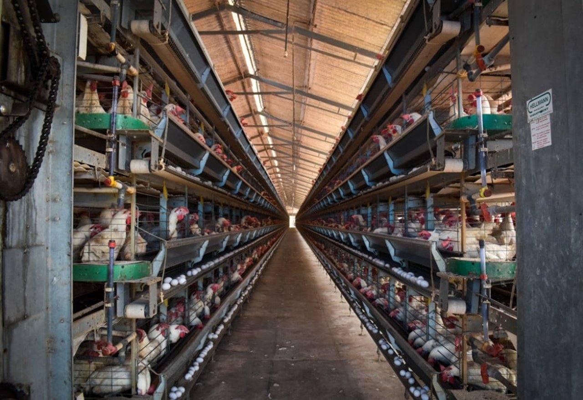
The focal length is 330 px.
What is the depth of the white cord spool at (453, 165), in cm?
209.4
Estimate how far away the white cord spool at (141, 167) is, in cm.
220.9
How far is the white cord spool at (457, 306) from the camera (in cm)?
201.2
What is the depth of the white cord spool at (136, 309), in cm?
213.5
